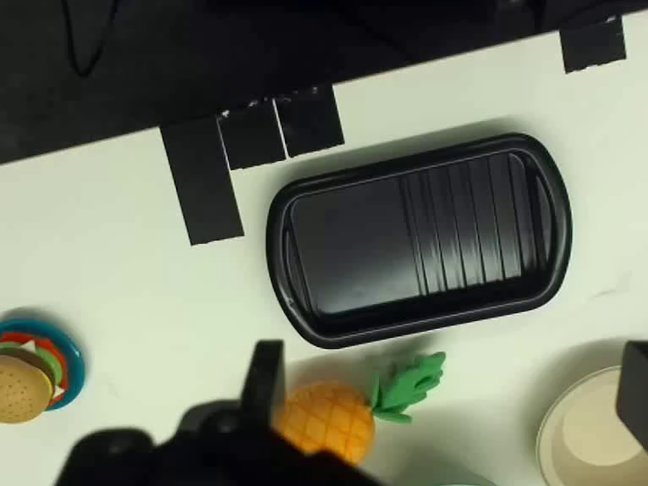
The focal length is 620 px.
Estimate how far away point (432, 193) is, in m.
0.537
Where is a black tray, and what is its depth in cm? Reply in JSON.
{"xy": [416, 240], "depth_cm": 55.0}
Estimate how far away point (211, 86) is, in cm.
126.2
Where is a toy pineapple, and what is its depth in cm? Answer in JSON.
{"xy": [322, 420], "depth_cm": 53.5}
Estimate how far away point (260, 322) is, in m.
0.582
